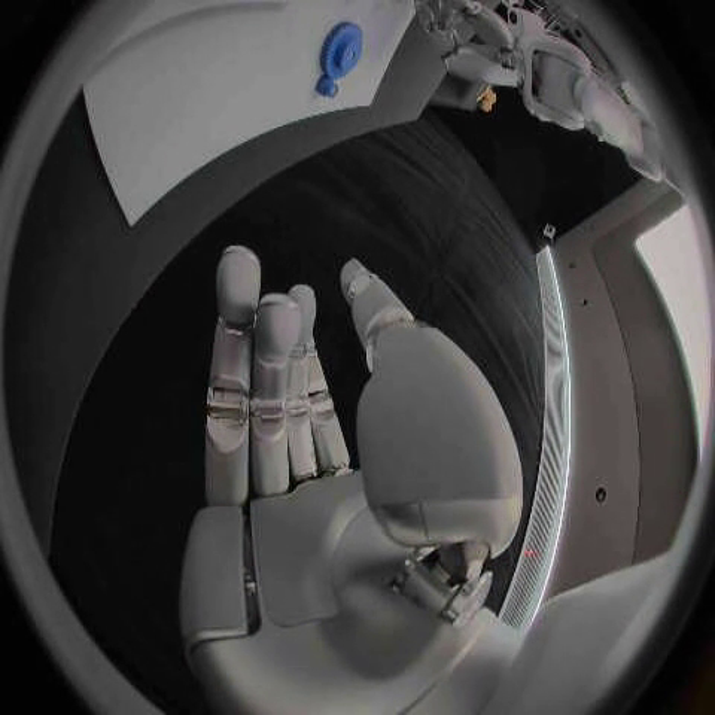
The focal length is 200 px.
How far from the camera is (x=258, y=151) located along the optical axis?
0.556ft

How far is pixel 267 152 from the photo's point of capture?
183 mm

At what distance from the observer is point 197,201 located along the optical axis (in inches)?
5.69

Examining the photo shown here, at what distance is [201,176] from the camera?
12.9cm

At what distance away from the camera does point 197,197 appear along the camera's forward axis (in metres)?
0.141

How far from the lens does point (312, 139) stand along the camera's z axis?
23.0 cm
